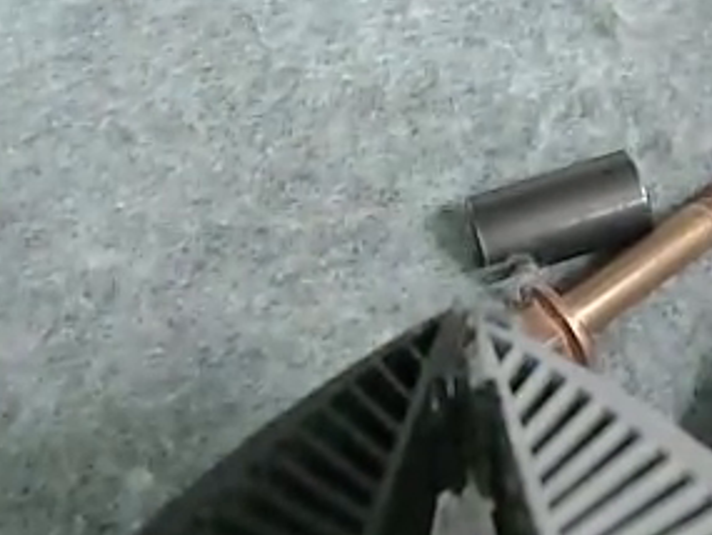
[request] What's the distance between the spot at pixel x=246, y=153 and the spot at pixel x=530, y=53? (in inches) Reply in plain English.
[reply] Measured point to point, the spot at pixel x=246, y=153 and the spot at pixel x=530, y=53 are 2.6 inches apart.
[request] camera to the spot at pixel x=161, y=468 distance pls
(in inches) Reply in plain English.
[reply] From the viewpoint of this photo, the spot at pixel x=161, y=468 is 8.3 inches away.
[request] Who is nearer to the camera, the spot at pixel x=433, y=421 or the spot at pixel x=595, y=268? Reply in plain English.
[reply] The spot at pixel x=433, y=421 and the spot at pixel x=595, y=268 differ in depth, and the closer of them is the spot at pixel x=433, y=421.
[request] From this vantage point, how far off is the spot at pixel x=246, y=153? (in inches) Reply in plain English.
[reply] From where the picture was taken, the spot at pixel x=246, y=153 is about 9.6 inches away.
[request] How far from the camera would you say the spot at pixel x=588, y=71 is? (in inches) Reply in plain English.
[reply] The estimated depth of the spot at pixel x=588, y=71 from the camera is 9.3 inches.
